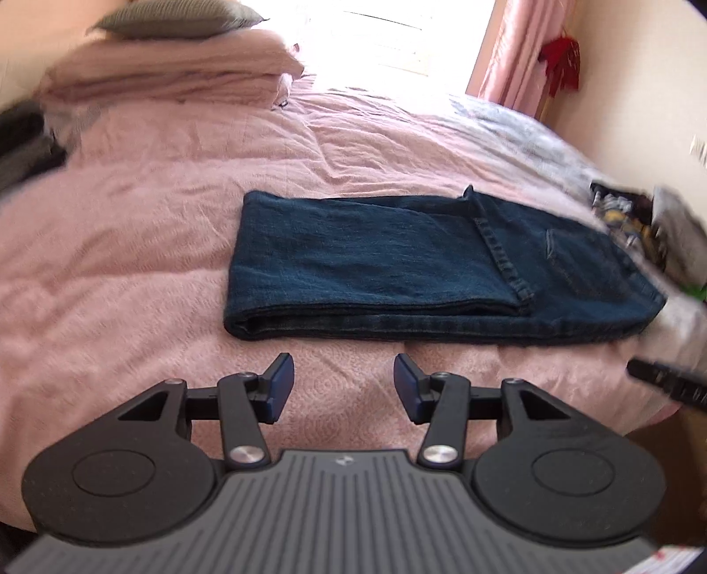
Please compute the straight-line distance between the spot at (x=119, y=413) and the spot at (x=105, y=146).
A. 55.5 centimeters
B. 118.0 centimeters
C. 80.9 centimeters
A
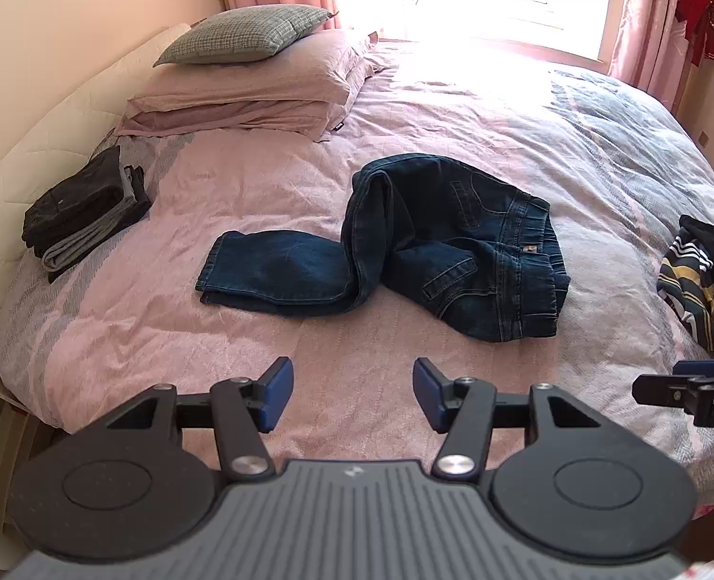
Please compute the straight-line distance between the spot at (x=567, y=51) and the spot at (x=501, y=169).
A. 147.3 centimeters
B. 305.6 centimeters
A
